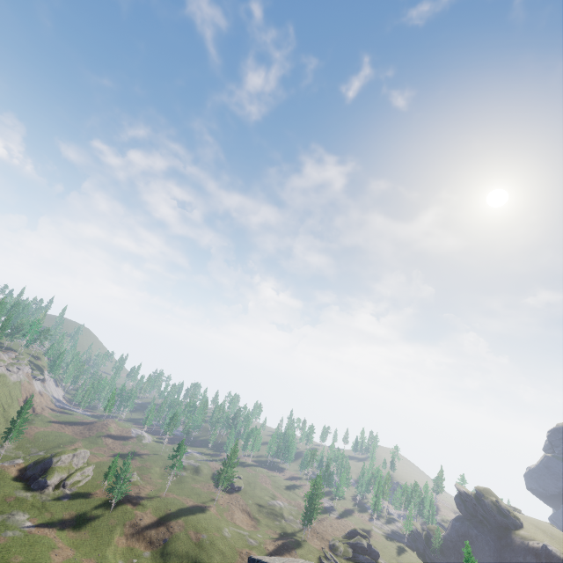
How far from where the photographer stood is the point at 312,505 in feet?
232

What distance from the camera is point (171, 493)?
69.9 meters

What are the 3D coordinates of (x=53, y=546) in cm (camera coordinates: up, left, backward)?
(-4157, 3578, -4412)

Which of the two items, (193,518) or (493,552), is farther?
(493,552)

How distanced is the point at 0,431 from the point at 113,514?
40.1 meters

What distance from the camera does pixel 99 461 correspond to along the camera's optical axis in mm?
74312

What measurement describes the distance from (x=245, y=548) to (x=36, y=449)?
56.7 metres

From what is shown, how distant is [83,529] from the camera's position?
50625 millimetres

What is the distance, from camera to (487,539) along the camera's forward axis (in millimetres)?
72500

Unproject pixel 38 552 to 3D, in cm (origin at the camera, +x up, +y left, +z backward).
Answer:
(-4027, 3621, -4191)

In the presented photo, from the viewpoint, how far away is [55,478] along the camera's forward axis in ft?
189

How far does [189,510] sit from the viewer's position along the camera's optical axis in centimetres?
6481

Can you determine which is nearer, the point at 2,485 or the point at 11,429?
the point at 2,485

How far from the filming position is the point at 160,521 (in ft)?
194

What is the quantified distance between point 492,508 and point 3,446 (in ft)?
417

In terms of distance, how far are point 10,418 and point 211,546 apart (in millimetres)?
63361

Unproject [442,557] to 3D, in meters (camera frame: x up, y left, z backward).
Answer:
(-74.95, -43.87, -76.50)

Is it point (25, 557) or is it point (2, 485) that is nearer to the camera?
point (25, 557)

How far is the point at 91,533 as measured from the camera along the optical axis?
166ft

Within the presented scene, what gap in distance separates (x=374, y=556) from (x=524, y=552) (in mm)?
35195

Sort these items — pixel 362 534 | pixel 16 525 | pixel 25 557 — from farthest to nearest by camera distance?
pixel 362 534
pixel 16 525
pixel 25 557

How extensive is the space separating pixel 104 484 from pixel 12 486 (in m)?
17.0

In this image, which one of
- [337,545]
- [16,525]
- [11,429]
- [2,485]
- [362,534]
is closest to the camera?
[16,525]
